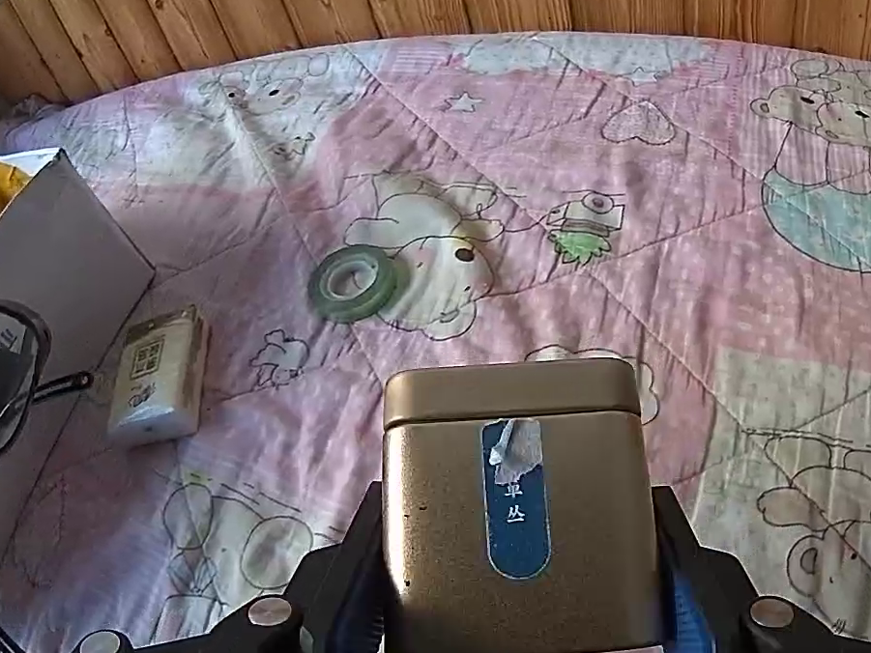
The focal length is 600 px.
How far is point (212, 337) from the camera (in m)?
0.314
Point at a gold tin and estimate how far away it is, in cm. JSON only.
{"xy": [538, 564], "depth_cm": 8.9}
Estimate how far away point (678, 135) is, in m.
0.346
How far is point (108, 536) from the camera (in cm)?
24.9
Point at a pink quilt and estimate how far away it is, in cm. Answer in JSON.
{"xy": [774, 228], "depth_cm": 29.4}
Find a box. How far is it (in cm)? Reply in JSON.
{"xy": [39, 245], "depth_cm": 26.0}
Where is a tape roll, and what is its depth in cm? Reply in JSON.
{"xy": [356, 280], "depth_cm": 31.7}
